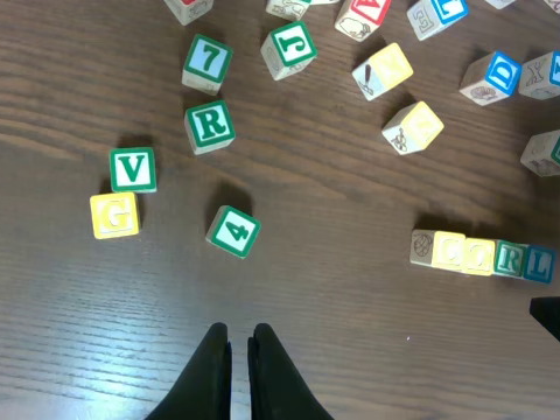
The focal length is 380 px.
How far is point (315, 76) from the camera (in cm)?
32.5
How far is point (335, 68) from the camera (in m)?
0.329
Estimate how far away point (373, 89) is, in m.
0.317
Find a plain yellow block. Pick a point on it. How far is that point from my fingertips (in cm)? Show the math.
Where the fingertips would meet: pixel (233, 344), depth ≈ 9.5 cm
Plain yellow block: pixel (113, 205), depth ≈ 26.4 cm
Forward = object depth − fingertip depth = 26.4 − 9.5 = 16.9 cm
Right of the fingertips ≈ -8.5 cm
Down from the fingertips ≈ -3.7 cm
Straight-line distance = √(forward² + right² + down²) = √(16.9² + (-8.5)² + (-3.7)²) = 19.3 cm
